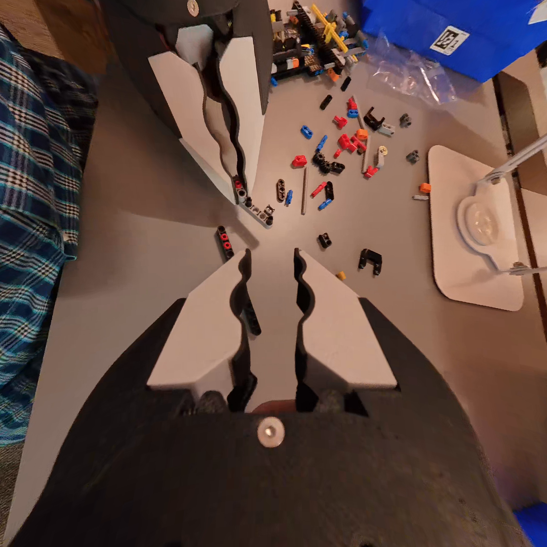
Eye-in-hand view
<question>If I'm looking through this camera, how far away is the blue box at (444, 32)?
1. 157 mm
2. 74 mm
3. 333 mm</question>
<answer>3. 333 mm</answer>
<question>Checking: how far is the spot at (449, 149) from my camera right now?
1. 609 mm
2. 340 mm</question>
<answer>2. 340 mm</answer>
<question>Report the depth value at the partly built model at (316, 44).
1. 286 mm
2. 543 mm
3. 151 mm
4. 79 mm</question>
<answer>1. 286 mm</answer>
